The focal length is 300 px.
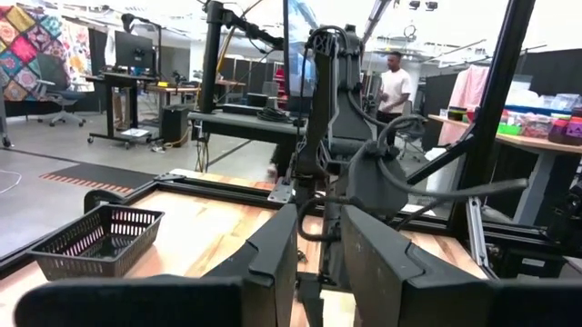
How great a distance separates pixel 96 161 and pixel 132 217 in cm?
346.5

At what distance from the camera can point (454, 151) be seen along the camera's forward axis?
2.049ft

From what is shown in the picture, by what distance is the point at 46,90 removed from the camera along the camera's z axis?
4720 mm

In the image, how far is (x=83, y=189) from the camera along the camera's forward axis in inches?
103.92

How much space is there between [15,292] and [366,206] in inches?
17.37

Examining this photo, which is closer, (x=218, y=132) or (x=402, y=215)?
(x=402, y=215)

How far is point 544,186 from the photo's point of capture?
2.021m

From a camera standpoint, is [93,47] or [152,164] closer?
[152,164]

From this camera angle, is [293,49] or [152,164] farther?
[152,164]

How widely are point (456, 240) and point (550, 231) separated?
0.244 meters

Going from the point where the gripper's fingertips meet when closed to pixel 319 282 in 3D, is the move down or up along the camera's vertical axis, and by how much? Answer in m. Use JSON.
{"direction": "down", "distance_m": 0.109}

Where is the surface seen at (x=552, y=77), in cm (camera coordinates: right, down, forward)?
(243.1, -83.3, 273.7)

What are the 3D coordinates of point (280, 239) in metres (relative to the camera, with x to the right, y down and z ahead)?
(-0.003, 0.019, 0.076)

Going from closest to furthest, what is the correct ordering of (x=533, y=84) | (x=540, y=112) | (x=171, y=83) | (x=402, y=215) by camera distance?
(x=402, y=215) < (x=540, y=112) < (x=533, y=84) < (x=171, y=83)

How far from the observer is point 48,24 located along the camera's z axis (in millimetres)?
4601

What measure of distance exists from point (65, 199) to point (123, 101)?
2.229m

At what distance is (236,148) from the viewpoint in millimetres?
4061

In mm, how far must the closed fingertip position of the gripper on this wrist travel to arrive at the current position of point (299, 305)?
340

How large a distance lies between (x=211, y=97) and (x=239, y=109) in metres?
0.139

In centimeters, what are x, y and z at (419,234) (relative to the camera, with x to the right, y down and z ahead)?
(28.4, 15.5, 66.1)

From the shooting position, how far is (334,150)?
369 mm

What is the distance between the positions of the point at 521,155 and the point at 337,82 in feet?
8.400

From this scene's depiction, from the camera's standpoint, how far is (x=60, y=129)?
449.7cm

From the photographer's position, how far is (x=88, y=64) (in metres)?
5.034

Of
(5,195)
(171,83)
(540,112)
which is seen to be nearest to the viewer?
(540,112)

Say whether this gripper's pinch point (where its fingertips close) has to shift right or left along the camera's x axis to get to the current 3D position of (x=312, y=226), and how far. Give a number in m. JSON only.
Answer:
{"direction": "right", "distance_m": 0.031}

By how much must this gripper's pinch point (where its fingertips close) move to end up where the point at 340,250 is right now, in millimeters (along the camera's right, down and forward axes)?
(41, 73, 213)
